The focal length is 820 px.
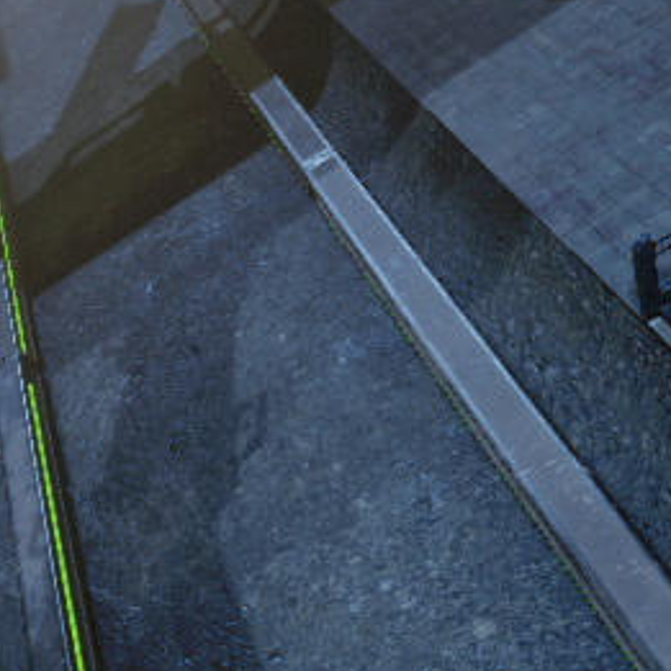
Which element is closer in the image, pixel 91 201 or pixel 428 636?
pixel 428 636

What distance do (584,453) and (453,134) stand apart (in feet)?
17.1

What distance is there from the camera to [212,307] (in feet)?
46.7

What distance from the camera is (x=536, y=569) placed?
31.7 ft

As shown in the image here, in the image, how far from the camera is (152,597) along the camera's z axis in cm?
1109

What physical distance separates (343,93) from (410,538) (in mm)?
8898

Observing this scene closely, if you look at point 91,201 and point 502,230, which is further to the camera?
point 91,201

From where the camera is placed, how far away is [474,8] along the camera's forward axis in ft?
47.7

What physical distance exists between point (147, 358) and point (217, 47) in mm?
7594

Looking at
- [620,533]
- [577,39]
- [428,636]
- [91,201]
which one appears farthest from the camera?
[91,201]

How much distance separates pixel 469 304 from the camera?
12196 mm

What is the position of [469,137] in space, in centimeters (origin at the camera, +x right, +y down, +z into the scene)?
(179, -280, 1272)

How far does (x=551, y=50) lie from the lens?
43.3ft

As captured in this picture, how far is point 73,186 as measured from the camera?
18357mm

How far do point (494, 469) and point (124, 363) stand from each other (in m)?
6.80

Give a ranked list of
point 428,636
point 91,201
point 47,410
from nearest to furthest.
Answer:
1. point 428,636
2. point 47,410
3. point 91,201

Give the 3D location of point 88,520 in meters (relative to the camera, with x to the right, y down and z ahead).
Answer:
(-3.92, 2.94, 12.33)

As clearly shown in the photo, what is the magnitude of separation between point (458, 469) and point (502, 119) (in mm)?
5190

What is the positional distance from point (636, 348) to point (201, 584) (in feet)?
20.2

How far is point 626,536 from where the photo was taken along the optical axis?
885 centimetres

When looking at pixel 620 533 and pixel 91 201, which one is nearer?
pixel 620 533

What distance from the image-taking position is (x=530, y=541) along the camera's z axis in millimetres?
9895

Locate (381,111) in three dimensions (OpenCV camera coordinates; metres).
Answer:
(0.65, -3.77, 14.82)
